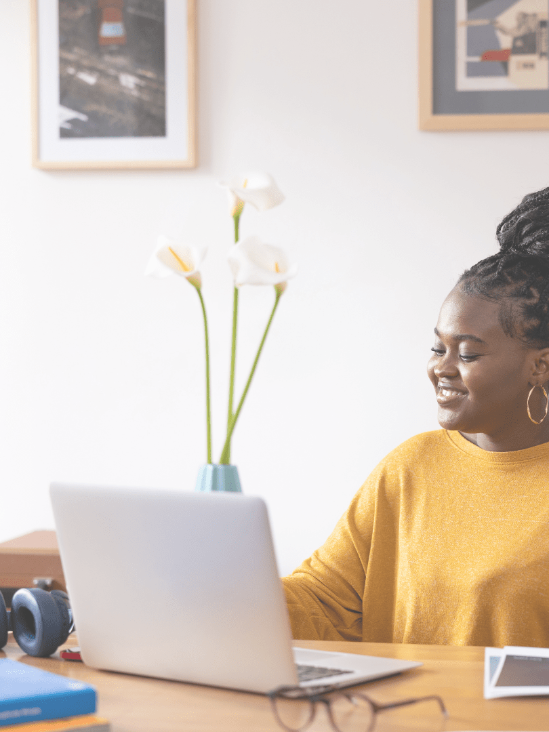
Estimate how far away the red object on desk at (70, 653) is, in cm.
217.7
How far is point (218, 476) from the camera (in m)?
2.746
